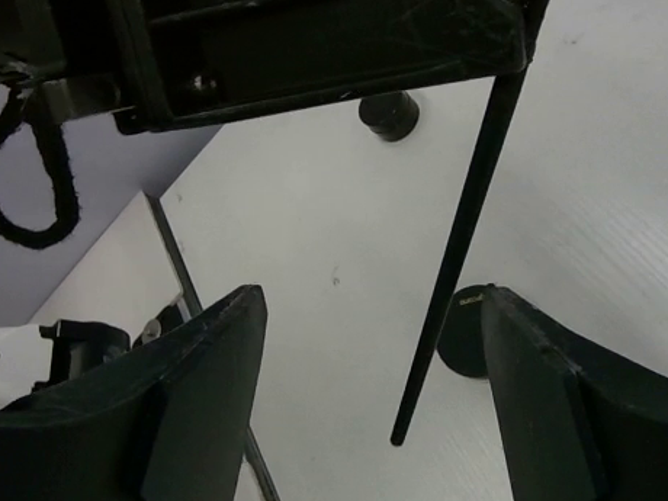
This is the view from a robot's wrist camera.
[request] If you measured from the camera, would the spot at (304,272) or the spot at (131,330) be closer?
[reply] spot at (304,272)
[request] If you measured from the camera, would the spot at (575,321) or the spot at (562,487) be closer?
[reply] spot at (562,487)
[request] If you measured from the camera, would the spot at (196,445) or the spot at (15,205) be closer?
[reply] spot at (196,445)
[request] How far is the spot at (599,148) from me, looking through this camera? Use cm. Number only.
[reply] 38.8
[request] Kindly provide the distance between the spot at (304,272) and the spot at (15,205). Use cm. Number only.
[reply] 38.6
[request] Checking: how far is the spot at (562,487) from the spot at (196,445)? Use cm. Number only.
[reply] 5.7
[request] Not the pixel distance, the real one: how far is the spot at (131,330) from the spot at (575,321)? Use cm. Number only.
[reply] 47.5
